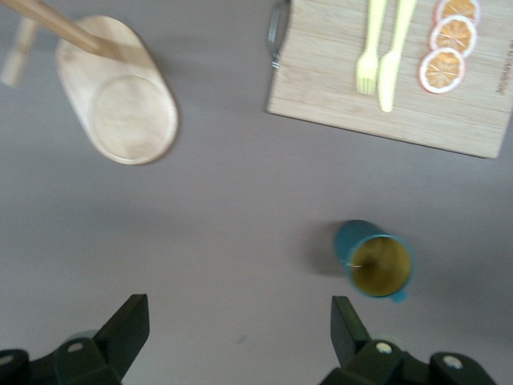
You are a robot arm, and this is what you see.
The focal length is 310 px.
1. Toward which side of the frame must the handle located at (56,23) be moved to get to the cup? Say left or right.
Right
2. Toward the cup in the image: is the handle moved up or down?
Down
